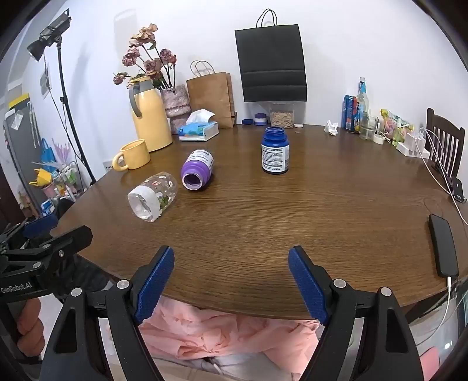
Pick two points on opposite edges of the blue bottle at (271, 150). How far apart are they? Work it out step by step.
True span ≈ 6.0 cm
Opposite edges: (261, 150), (289, 150)
Span in pixels = 289 - 261 = 28 px
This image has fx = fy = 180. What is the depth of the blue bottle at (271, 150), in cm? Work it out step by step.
Distance = focal length * true span / span in pixels = 180 * 6.0 / 28 = 38.6 cm
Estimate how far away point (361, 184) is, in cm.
33.3
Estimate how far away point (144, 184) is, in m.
0.31
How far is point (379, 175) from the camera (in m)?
0.35
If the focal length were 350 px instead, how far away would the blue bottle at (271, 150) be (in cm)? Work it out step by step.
Distance = focal length * true span / span in pixels = 350 * 6.0 / 28 = 75.0 cm
